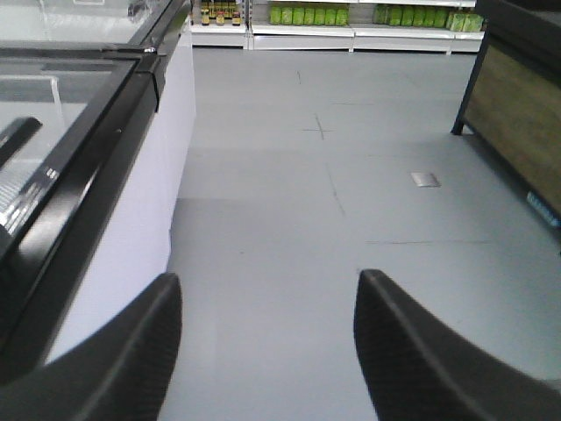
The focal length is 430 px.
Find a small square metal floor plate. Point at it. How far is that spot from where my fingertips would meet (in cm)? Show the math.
Where the fingertips would meet: at (271, 299), depth ≈ 12.0 cm
Small square metal floor plate: at (425, 179), depth ≈ 213.8 cm
Ahead = object depth - fingertip depth = 213.8 - 12.0 = 201.8 cm
Right of the fingertips ≈ 76.4 cm
Down from the fingertips ≈ -9.0 cm
Total distance = √(ahead² + right² + down²) = √(201.8² + 76.4² + (-9.0)²) = 216.0 cm
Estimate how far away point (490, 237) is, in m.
1.79
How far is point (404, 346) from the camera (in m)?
0.09
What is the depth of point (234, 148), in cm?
229.7
